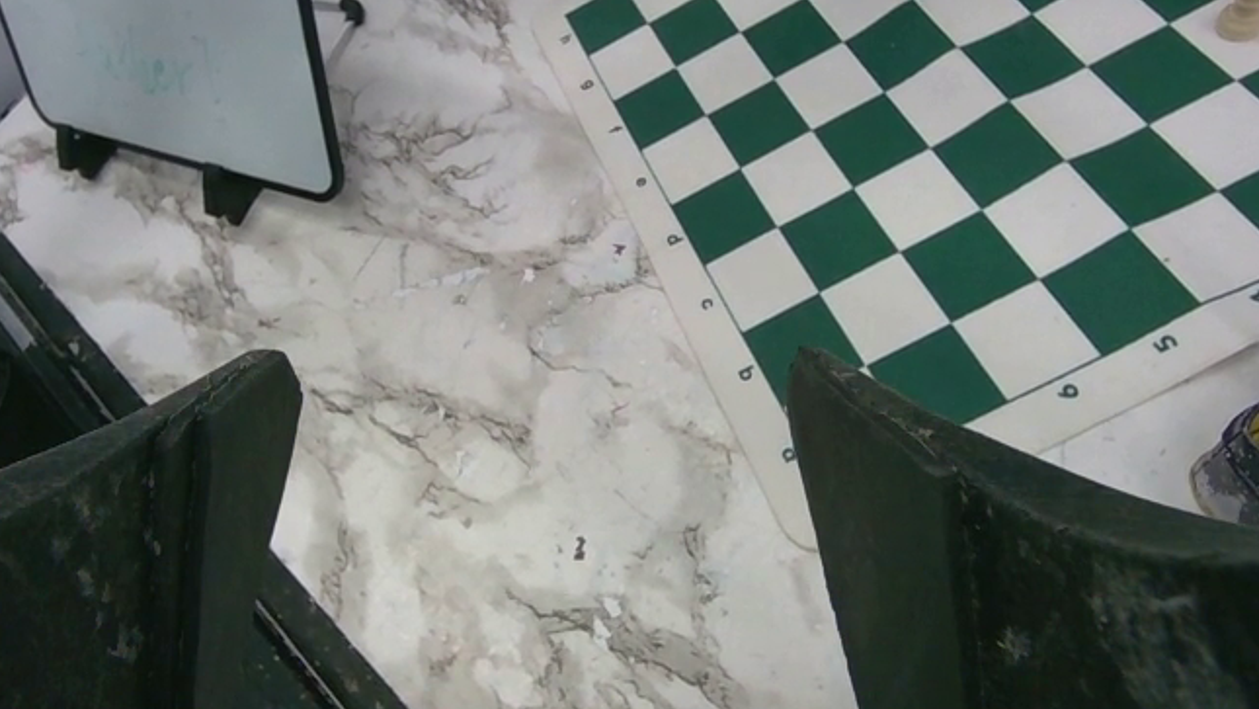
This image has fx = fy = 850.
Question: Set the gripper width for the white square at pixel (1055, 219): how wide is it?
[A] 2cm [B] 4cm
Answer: B

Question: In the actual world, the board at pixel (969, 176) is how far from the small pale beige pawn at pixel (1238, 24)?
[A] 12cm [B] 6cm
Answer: A

